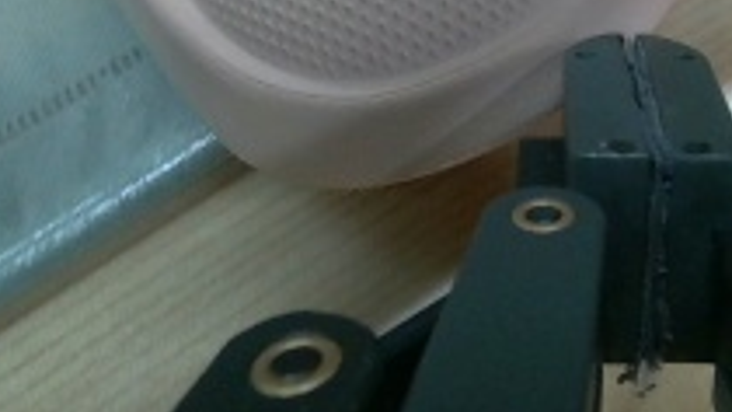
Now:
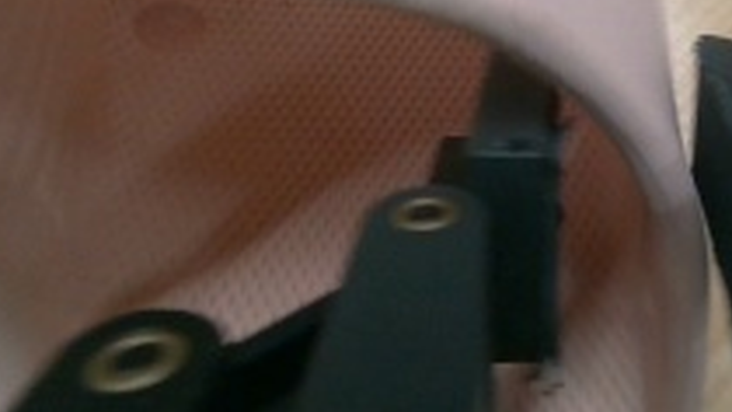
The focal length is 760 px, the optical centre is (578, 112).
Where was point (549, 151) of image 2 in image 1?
moved
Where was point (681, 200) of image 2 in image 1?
moved
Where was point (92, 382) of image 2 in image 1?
on the gripper
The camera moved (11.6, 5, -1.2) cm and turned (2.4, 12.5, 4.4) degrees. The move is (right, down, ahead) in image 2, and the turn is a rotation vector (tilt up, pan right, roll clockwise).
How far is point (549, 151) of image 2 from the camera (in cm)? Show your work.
Same point in image 1: it moved, so can't triangulate
Estimated depth ~ 7.9 cm
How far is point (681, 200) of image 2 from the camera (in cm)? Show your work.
Same point in image 1: it moved, so can't triangulate
Estimated depth ~ 8.9 cm
